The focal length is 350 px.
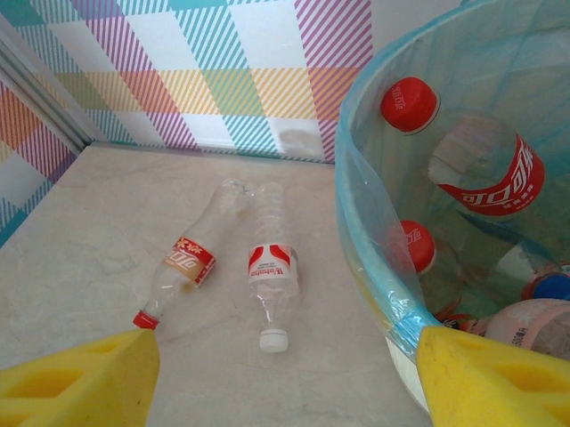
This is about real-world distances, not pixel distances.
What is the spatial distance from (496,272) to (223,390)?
0.319 metres

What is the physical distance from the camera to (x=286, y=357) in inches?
16.41

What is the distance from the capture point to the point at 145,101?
641mm

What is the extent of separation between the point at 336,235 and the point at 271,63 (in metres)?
0.255

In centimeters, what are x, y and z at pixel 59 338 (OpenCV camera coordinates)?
(-32.7, 18.3, 51.1)

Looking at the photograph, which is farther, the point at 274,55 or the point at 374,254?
the point at 274,55

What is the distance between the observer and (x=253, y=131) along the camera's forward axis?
60.4 centimetres

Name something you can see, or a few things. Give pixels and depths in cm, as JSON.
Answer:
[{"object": "bin", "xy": [364, 239], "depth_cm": 14.7}]

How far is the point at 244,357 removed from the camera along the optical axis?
1.408 feet

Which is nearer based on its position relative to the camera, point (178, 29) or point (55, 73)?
point (178, 29)

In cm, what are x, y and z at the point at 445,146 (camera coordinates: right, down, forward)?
(11.8, -4.9, 24.9)

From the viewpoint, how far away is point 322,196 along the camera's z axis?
543mm

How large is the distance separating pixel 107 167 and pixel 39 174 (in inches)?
7.09

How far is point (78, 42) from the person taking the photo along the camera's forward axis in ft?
1.882

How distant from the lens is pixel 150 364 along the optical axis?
0.090 meters

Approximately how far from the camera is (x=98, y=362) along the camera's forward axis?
2.82 inches

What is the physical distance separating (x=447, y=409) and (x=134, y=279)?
536 millimetres

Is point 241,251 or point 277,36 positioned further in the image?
point 241,251
